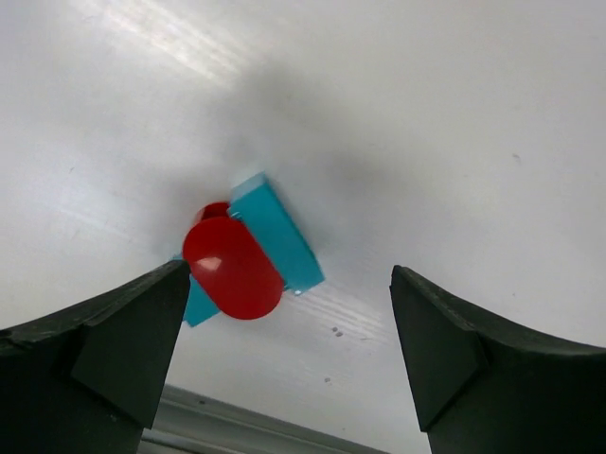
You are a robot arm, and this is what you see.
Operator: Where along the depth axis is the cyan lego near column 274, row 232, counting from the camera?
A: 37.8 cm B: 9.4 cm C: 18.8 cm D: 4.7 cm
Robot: C: 18.8 cm
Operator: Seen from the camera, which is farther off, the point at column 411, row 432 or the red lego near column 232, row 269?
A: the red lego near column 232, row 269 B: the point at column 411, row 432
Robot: B: the point at column 411, row 432
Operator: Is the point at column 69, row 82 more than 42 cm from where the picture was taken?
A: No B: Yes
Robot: A: No
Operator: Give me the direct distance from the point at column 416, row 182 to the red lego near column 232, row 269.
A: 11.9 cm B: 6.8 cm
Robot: A: 11.9 cm
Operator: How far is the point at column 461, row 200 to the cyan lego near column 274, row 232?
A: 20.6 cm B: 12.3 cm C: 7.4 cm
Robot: B: 12.3 cm
